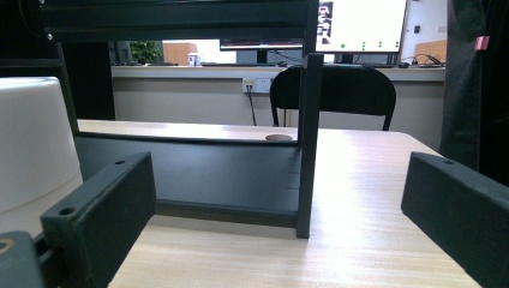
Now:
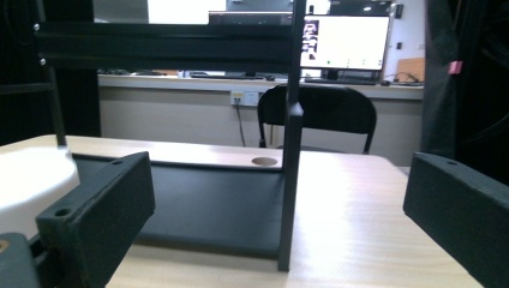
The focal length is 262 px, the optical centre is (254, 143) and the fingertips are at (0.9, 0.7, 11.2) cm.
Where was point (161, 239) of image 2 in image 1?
[171, 205]
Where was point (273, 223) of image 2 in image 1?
[289, 191]
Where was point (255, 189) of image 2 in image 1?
[269, 160]
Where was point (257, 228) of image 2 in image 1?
[272, 195]
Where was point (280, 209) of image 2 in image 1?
[297, 179]
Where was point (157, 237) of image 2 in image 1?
[167, 203]
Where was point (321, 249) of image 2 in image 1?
[342, 216]
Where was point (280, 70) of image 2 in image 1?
[295, 33]
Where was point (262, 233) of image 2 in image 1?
[278, 199]
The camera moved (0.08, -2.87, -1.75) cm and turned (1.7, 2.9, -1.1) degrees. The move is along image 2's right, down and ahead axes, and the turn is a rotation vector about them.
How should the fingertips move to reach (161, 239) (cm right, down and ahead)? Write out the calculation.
Same point in image 1: (171, 205)
Lens distortion: small
Corrected for the turn = (171, 205) rotated by (-1.7, -2.9, 1.1) degrees = (154, 213)
Disparity in y = 213 - 239 = -26 px
Pixels from centre = 213 - 143 = 70 px
Depth = (focal length * move down - pixels from centre * move ahead) / disparity = (262 * (-2.87) - 70 * (-1.75)) / (-26) = (-751.94 - (-122.5)) / (-26) = -629.44 / (-26) = 24.2 cm
Right of the camera = (x - centre x) * depth / focal length = (161 - 254) * 24.2 / 262 = -8.6 cm
Down from the camera = (y - centre y) * depth / focal length = (239 - 143) * 24.2 / 262 = 8.9 cm
Offset = (right, down, depth) - fingertips = (-8.6, 8.9, 24.2) - (0.9, 0.7, 11.2) = (-9.5, 8.2, 13.0) cm
Would the fingertips close on that exact spot? no
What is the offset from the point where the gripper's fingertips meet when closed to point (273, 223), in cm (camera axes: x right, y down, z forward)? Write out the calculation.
Same point in image 1: (289, 191)
Lens distortion: small
Corrected for the turn = (289, 191) rotated by (-1.7, -2.9, 1.1) degrees = (275, 199)
Disparity in y = 199 - 223 = -24 px
Pixels from centre = 199 - 143 = 56 px
Depth = (focal length * move down - pixels from centre * move ahead) / disparity = (262 * (-2.87) - 56 * (-1.75)) / (-24) = (-751.94 - (-98)) / (-24) = -653.94 / (-24) = 27.2 cm
Right of the camera = (x - centre x) * depth / focal length = (273 - 254) * 27.2 / 262 = 2.0 cm
Down from the camera = (y - centre y) * depth / focal length = (223 - 143) * 27.2 / 262 = 8.3 cm
Offset = (right, down, depth) - fingertips = (2.0, 8.3, 27.2) - (0.9, 0.7, 11.2) = (1.1, 7.6, 16.0) cm
Would the fingertips close on that exact spot? no
